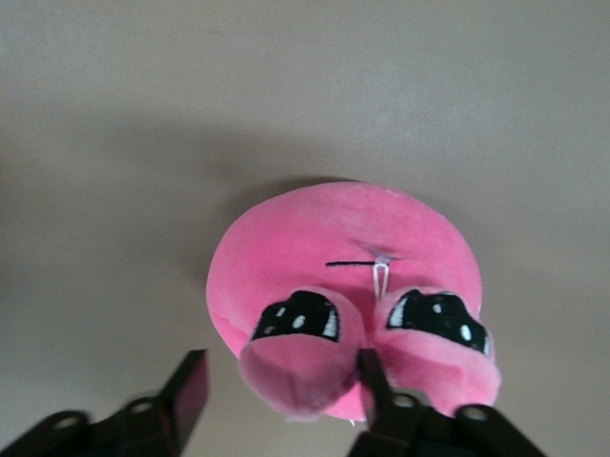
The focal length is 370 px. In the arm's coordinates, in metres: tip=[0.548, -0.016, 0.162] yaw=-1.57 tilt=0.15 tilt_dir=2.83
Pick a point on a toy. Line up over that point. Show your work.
Toy: at (331, 270)
Going straight down, the gripper lands at: (283, 364)
Offset right in the picture ~ 0.022 m
Offset up in the picture ~ 0.032 m
Picture right, in the arm's axes = (cos(yaw), sin(yaw)) = (cos(-1.57), sin(-1.57)) = (0.001, -1.000)
Picture up, in the arm's axes = (-sin(yaw), cos(yaw)) = (1.000, 0.001)
Move = offset right * picture right + offset up * picture up = 0.022 * (0.001, -1.000) + 0.032 * (1.000, 0.001) = (0.032, -0.022) m
Goal = tip + move = (0.548, -0.016) + (0.032, -0.022) = (0.580, -0.038) m
Length of the move = sqrt(0.032**2 + (-0.022)**2) = 0.039 m
Lined up already (within 0.02 m)? 0.039 >= 0.02, so no
